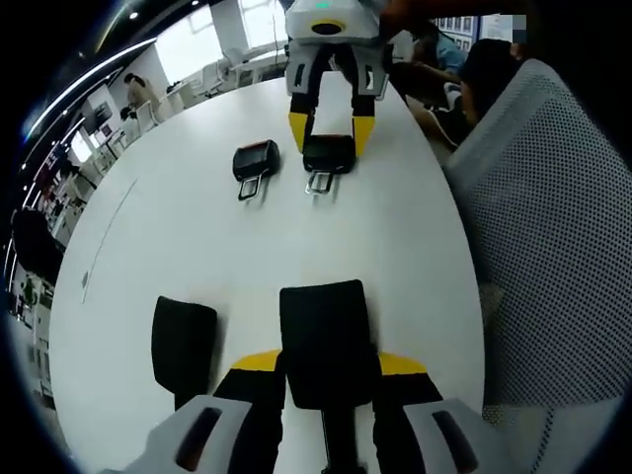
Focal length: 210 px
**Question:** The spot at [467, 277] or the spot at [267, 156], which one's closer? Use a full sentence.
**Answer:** Between the spot at [267, 156] and the spot at [467, 277], the lens is nearest to the spot at [467, 277].

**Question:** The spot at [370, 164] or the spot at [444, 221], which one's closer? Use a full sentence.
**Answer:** Between the spot at [444, 221] and the spot at [370, 164], the lens is nearest to the spot at [444, 221].

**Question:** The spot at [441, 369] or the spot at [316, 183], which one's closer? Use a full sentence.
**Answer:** Between the spot at [316, 183] and the spot at [441, 369], the lens is nearest to the spot at [441, 369].

